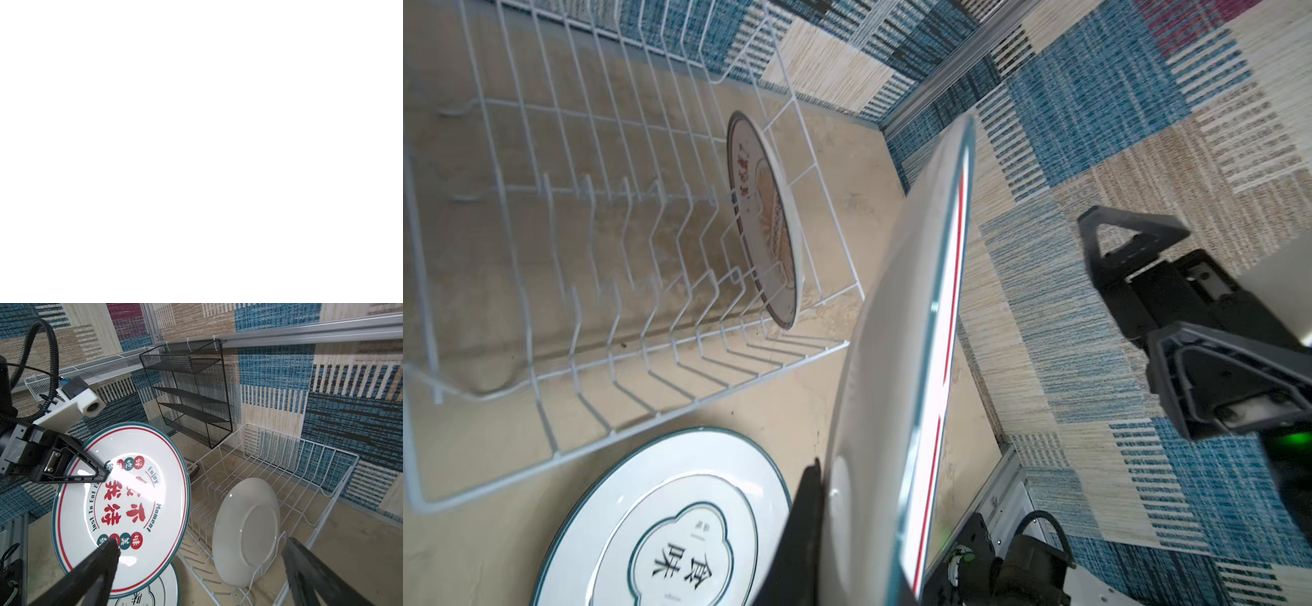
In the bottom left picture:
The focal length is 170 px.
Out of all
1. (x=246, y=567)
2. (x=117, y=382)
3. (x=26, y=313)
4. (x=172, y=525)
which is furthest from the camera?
(x=117, y=382)

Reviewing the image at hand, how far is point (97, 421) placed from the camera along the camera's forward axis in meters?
0.720

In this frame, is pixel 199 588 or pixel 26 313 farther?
pixel 26 313

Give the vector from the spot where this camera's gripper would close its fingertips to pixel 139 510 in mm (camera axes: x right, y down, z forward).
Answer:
(-82, 21, 134)

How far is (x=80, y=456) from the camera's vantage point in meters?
0.244

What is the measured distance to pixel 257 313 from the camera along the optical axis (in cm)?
42.6

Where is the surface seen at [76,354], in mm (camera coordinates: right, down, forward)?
(-450, -336, 606)

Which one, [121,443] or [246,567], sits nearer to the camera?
[121,443]

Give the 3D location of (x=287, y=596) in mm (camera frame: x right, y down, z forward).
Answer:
(166, 257, 330)

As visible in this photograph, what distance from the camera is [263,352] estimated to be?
0.466m

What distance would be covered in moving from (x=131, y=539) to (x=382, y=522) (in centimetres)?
55.2

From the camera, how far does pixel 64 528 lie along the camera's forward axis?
0.231 meters

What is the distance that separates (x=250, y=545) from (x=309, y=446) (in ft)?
1.125

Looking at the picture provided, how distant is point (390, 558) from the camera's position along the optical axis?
0.349 m

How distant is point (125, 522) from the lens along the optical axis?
0.229 metres

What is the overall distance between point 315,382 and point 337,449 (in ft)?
0.570

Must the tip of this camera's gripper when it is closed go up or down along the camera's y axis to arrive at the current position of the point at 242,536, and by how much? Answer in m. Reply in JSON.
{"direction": "down", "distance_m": 0.084}

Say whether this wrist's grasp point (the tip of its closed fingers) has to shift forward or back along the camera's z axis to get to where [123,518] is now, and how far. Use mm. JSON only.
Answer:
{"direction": "forward", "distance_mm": 136}

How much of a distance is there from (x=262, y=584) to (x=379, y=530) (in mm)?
296

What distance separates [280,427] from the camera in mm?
541

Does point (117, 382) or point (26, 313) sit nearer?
point (26, 313)

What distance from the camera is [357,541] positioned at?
1.251 ft

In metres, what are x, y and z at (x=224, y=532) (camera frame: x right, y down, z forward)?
(0.038, 0.120, 0.283)

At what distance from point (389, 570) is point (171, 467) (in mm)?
465

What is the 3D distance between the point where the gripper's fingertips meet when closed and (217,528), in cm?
20.6

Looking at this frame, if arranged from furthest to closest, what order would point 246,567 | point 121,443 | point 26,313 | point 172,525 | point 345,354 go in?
point 26,313 > point 345,354 > point 246,567 > point 121,443 > point 172,525

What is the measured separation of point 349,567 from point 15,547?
834 millimetres
